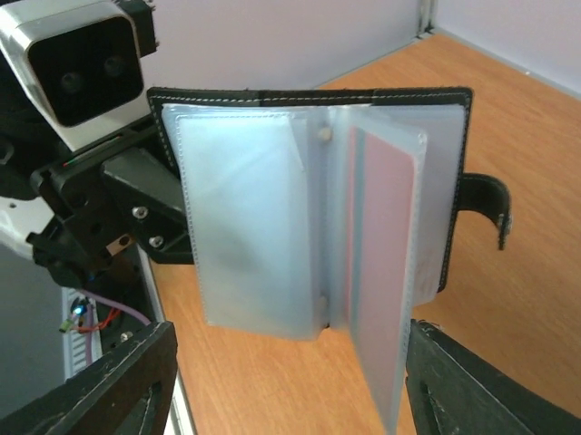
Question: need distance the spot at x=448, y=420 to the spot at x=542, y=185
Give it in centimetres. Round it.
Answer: 51 cm

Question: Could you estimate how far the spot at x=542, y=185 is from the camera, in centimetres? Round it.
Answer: 47 cm

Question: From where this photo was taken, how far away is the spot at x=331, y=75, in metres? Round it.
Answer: 0.79 m

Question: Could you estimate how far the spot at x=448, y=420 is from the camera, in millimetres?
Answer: 76 mm

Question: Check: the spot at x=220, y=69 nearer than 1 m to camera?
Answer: Yes

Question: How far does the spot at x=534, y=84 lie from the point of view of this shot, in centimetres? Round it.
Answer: 60 cm

